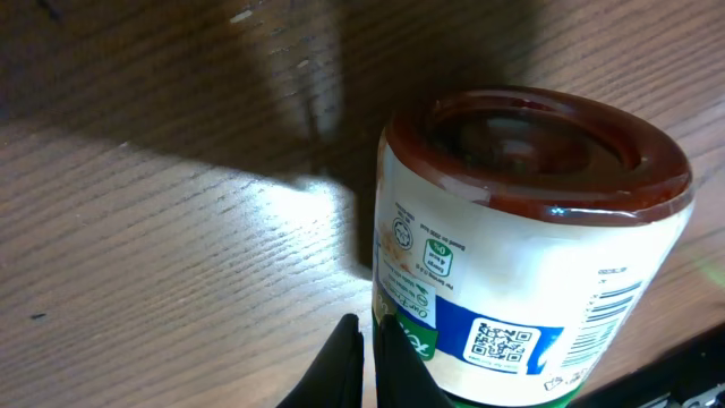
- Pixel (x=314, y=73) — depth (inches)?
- ~3.8 inches
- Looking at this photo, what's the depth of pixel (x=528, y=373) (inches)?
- ~3.1 inches
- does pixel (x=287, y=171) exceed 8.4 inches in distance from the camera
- Nope
